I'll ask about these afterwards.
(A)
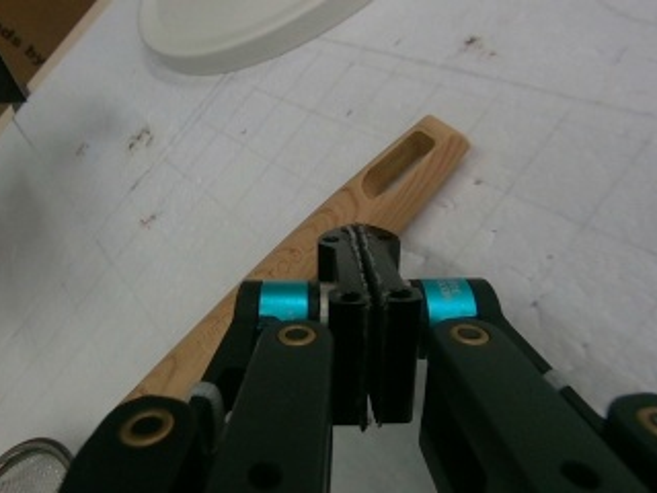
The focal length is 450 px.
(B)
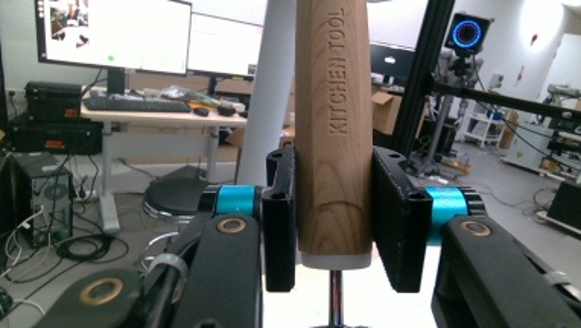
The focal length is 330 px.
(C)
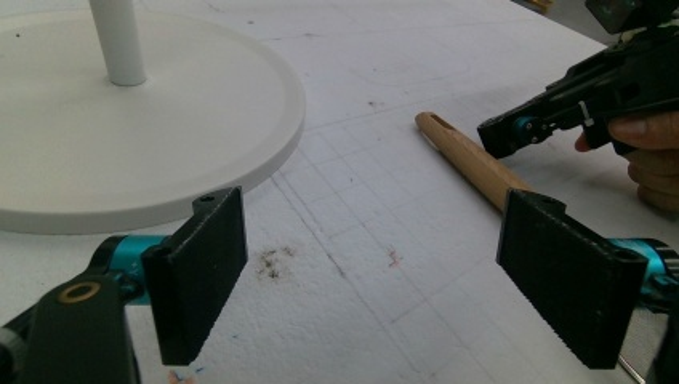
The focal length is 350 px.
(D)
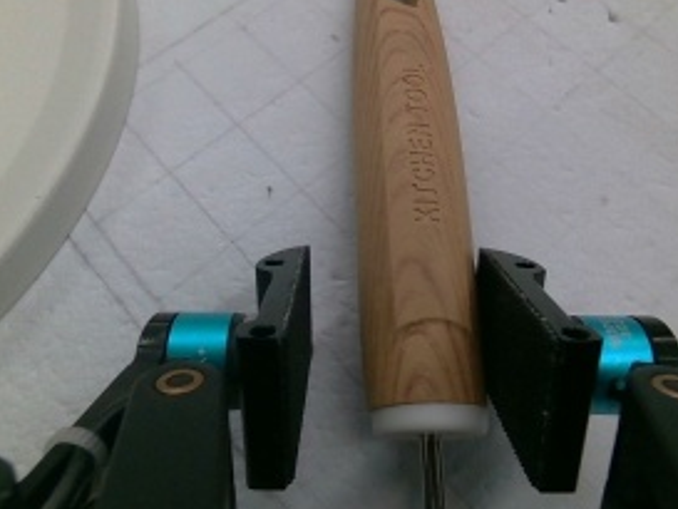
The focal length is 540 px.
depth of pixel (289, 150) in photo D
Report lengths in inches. 5 inches
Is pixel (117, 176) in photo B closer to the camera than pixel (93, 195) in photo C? No
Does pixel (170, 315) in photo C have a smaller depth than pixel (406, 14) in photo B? Yes
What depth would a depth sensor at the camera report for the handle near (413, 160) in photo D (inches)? 4 inches
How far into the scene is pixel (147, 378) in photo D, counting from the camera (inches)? 3 inches
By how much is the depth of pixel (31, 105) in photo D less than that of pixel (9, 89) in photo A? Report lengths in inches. 3 inches
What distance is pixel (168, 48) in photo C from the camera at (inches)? 9 inches
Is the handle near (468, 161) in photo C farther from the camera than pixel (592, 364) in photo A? Yes
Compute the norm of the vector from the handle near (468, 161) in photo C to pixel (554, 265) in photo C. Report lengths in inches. 6 inches
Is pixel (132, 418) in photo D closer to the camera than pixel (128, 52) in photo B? Yes
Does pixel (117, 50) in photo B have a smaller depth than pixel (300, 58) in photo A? No
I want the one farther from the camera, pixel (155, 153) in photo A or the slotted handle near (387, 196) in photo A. Pixel (155, 153) in photo A
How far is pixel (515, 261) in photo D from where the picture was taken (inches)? 3 inches
